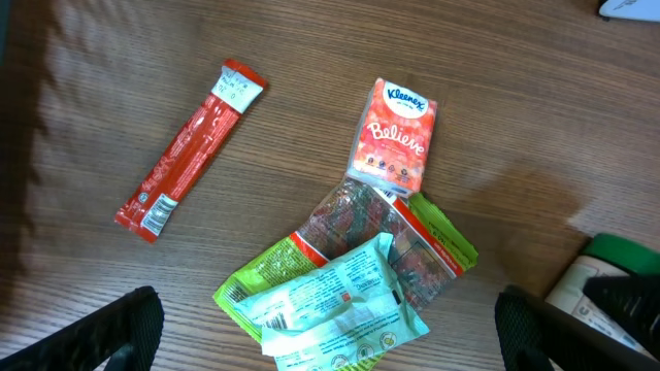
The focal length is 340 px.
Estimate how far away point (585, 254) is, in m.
0.29
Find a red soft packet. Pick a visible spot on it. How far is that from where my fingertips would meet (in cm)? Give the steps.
Where the fingertips would meet: pixel (327, 304), depth: about 9.5 cm
Red soft packet: pixel (145, 211), depth: about 25.2 cm
Ahead = object depth - fingertip depth = 25.2 - 9.5 = 15.7 cm
Right of the fingertips: about -13.9 cm
Down from the fingertips: about -1.5 cm
Distance = sqrt(ahead^2 + right^2 + down^2) = sqrt(15.7^2 + (-13.9)^2 + (-1.5)^2) = 21.0 cm
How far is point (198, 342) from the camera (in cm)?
27.6
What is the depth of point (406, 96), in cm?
24.3
